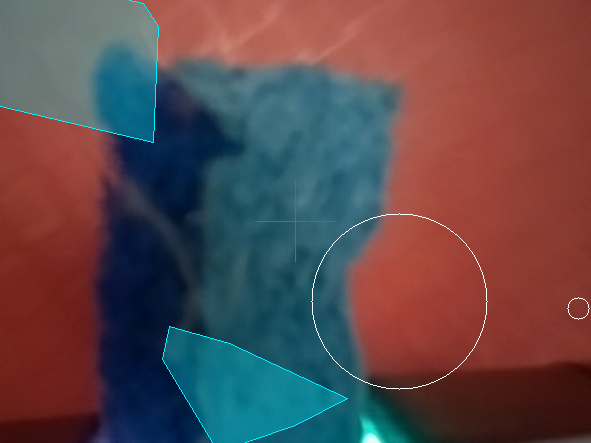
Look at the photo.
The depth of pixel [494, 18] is 9 centimeters.
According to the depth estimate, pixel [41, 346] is 8 centimeters from the camera.
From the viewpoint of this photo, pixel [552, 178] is 9 centimeters away.
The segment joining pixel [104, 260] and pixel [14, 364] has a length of 2 centimeters.
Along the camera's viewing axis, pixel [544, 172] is 9 centimeters out.
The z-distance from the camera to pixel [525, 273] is 9 centimeters.
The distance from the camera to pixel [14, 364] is 8 centimeters.
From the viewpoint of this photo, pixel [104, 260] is 8 centimeters away.
